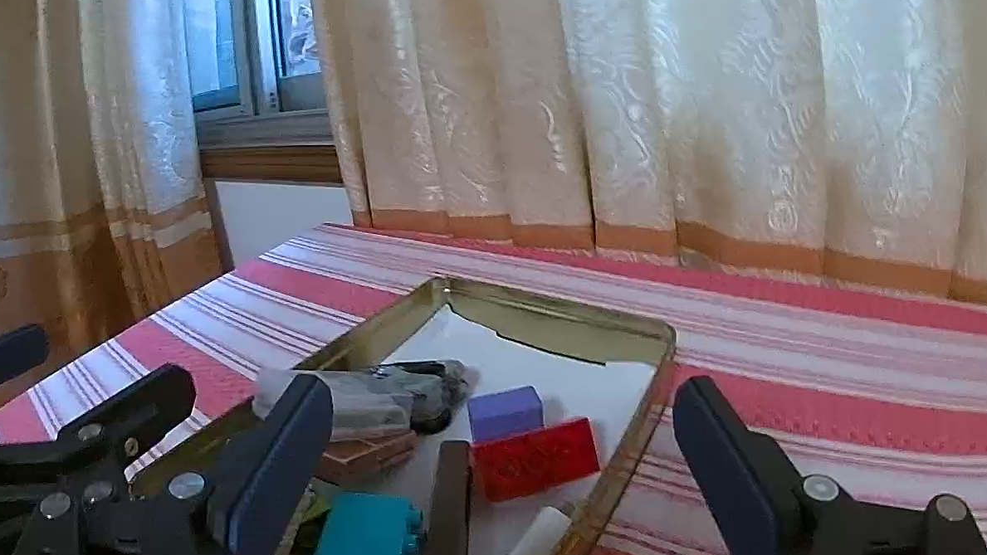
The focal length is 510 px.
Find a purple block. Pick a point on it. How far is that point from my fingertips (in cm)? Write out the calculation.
Where the fingertips would meet: pixel (505, 383), depth ≈ 12.9 cm
Purple block: pixel (505, 411), depth ≈ 26.3 cm
Ahead = object depth - fingertip depth = 26.3 - 12.9 = 13.4 cm
Right of the fingertips ≈ 0.2 cm
Down from the fingertips ≈ 5.3 cm
Total distance = sqrt(ahead^2 + right^2 + down^2) = sqrt(13.4^2 + 0.2^2 + 5.3^2) = 14.4 cm
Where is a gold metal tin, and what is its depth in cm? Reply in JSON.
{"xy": [649, 336], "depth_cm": 31.9}
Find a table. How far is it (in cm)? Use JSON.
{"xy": [869, 419], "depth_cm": 26.4}
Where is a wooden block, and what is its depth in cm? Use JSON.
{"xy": [367, 452], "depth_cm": 23.9}
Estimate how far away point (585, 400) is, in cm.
32.0
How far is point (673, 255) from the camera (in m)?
0.505
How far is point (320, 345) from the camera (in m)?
0.413
